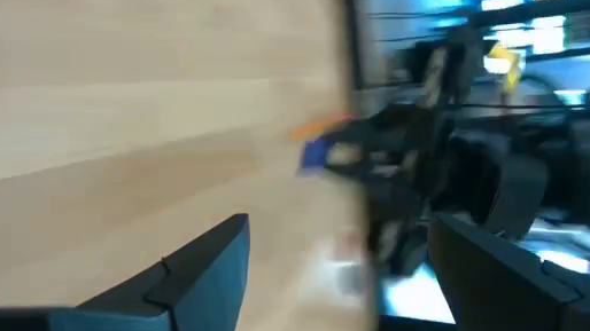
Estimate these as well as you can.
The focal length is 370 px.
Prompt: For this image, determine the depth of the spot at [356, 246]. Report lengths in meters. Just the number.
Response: 0.621

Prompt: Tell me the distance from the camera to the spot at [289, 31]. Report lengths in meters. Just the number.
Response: 0.452

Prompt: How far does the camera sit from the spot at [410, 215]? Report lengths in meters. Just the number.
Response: 0.271

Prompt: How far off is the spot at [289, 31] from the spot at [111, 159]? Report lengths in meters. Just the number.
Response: 0.282

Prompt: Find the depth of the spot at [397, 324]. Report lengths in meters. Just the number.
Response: 0.683

